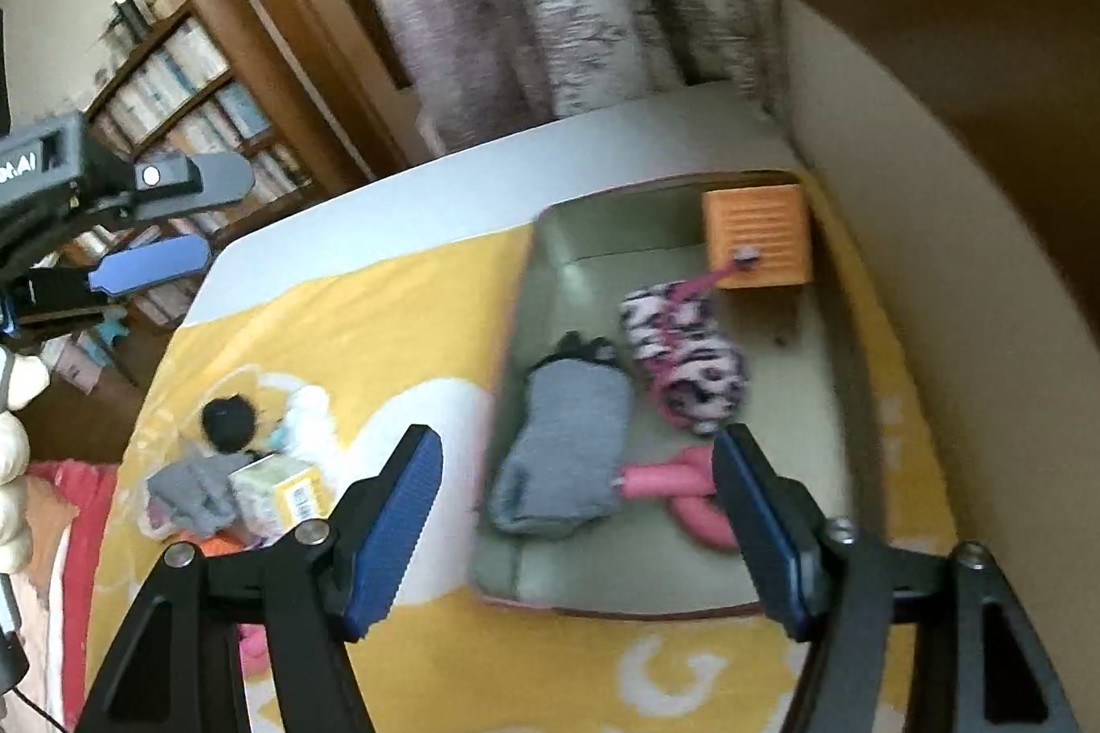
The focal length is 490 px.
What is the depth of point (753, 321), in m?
0.28
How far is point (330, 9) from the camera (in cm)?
113.3
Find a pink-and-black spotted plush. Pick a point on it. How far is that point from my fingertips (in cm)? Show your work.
Where the fingertips would meet: pixel (579, 439), depth ≈ 12.9 cm
Pink-and-black spotted plush: pixel (687, 354), depth ≈ 24.5 cm
Forward = object depth - fingertip depth = 24.5 - 12.9 = 11.6 cm
Right of the fingertips ≈ 5.5 cm
Down from the fingertips ≈ -1.0 cm
Straight-line distance = √(forward² + right² + down²) = √(11.6² + 5.5² + (-1.0)²) = 12.9 cm
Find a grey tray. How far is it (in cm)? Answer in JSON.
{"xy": [851, 399], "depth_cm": 22.8}
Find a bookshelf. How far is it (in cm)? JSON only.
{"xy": [184, 93], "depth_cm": 106.5}
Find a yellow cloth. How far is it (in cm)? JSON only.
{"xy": [345, 334], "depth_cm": 39.4}
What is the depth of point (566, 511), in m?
0.21
